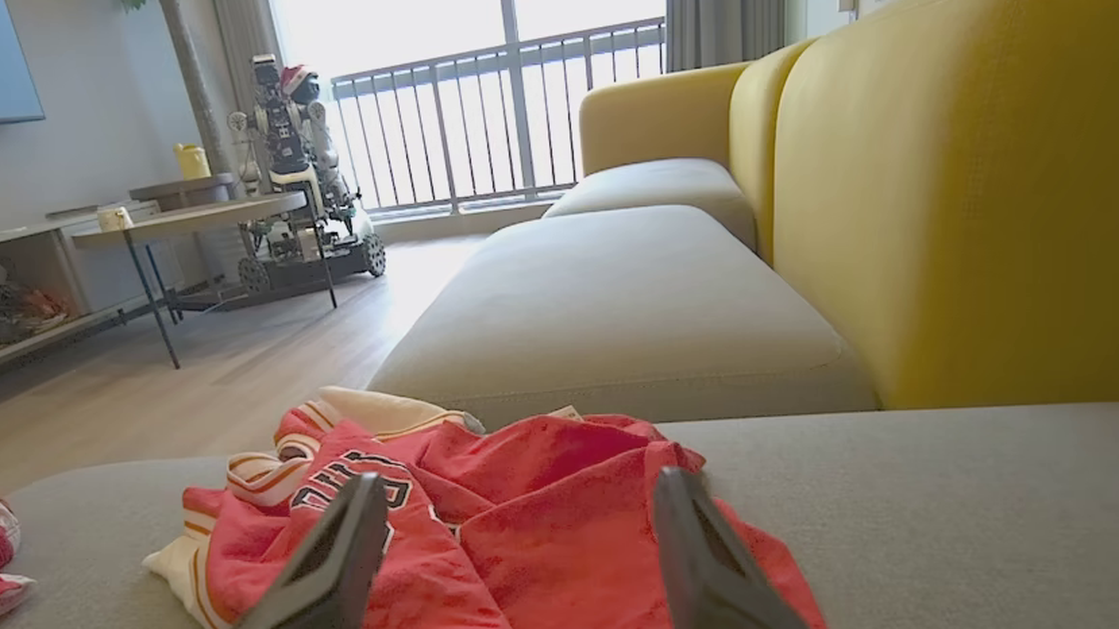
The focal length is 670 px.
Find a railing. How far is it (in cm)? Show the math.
Location: (450, 149)
Endpoints: (492, 48), (520, 200)
Apparent size = √((520 - 492)² + (200 - 48)²) = 155 px
Physical size ≈ 74.6 cm
Distance from the camera = focal length × physical size / apparent size = 670 × 74.6 / 155 = 322.5 cm
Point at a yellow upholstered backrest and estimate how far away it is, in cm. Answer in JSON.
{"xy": [1075, 135], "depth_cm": 46.0}
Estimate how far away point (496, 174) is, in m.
3.508
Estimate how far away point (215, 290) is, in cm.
281.0
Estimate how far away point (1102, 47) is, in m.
0.438
